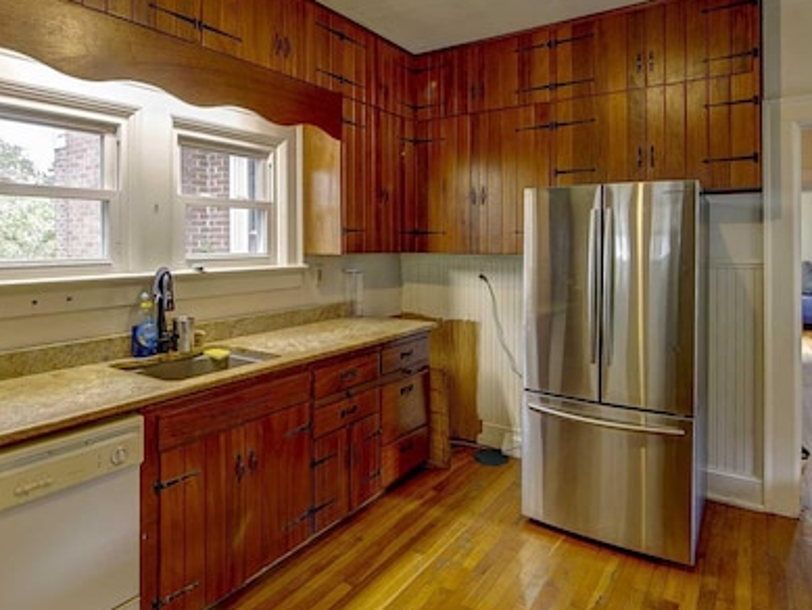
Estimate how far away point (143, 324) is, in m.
2.477
